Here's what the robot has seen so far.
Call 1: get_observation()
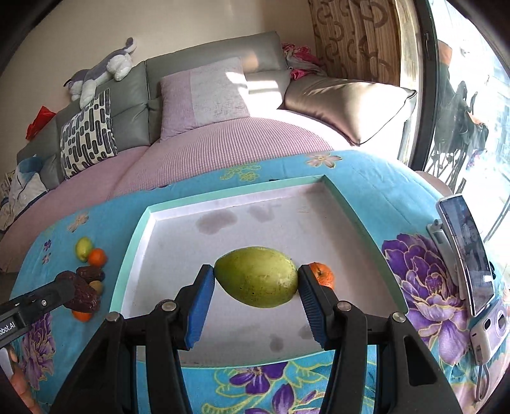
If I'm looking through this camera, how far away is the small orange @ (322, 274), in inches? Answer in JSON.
{"result_in": 6.5}
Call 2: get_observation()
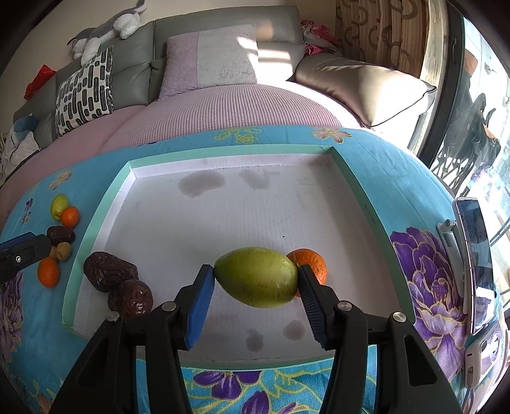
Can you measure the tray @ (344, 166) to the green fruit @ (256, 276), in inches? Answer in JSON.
{"result_in": 7.2}
